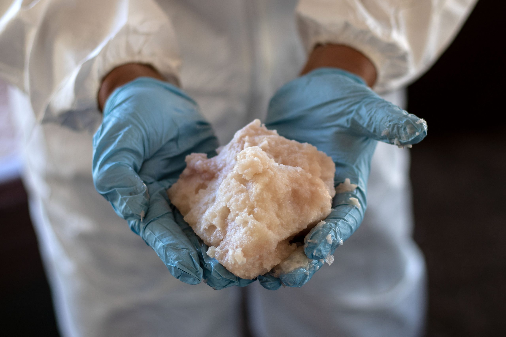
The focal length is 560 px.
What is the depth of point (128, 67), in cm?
46.5
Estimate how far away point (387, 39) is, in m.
0.484
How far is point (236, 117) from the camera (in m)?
0.555
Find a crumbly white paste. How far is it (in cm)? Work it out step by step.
Location: (254, 198)
Edge pixels: (192, 227), (331, 162)
Size in the image = sqrt((331 - 192)^2 + (227 - 162)^2) = 153 px
Physical size ≈ 11.0 cm
Distance from the camera = focal length * physical size / size in the image = 560 * 11.0 / 153 = 40.3 cm
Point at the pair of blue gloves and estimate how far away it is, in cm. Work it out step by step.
Location: (183, 131)
Edge pixels: (95, 181), (424, 136)
Size in the image = sqrt((424 - 95)^2 + (181 - 136)^2) = 332 px
Physical size ≈ 25.2 cm
Distance from the camera = focal length * physical size / size in the image = 560 * 25.2 / 332 = 42.5 cm
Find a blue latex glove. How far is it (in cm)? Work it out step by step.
Location: (343, 140)
Edge pixels: (302, 285), (348, 72)
Size in the image = sqrt((348 - 302)^2 + (285 - 72)^2) = 218 px
Physical size ≈ 17.0 cm
Distance from the camera = focal length * physical size / size in the image = 560 * 17.0 / 218 = 43.7 cm
